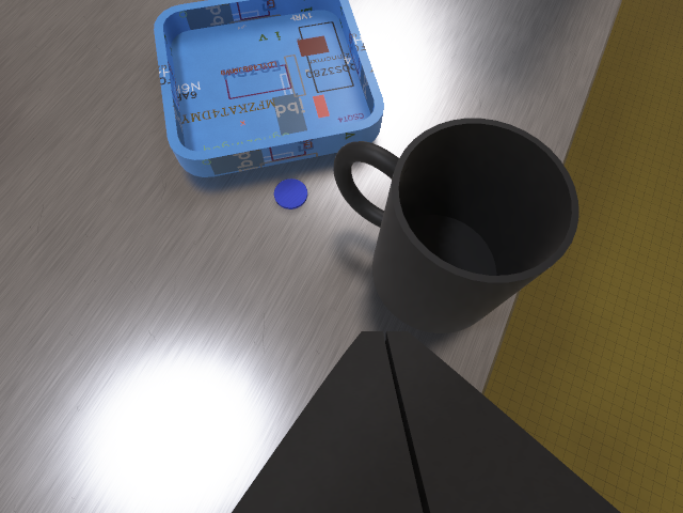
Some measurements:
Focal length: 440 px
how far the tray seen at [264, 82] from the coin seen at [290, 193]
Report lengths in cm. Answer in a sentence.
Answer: The tray seen at [264, 82] and the coin seen at [290, 193] are 9.4 cm apart.
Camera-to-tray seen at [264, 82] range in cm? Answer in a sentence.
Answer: The camera is separated from the tray seen at [264, 82] by 32.1 cm.
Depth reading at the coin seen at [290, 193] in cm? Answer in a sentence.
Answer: From the lens, the coin seen at [290, 193] is about 28.8 cm away.
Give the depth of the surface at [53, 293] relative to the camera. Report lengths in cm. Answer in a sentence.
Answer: In this image, the depth of the surface at [53, 293] is roughly 26.2 cm.
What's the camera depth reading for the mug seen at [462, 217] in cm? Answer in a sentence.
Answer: From the viewpoint of this photo, the mug seen at [462, 217] is 27.6 cm away.
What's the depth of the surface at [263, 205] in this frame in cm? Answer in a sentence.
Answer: The camera is separated from the surface at [263, 205] by 28.7 cm.
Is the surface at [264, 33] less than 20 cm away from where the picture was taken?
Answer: Nope
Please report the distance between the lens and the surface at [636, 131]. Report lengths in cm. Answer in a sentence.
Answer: The camera depth at the surface at [636, 131] is 144.9 cm.
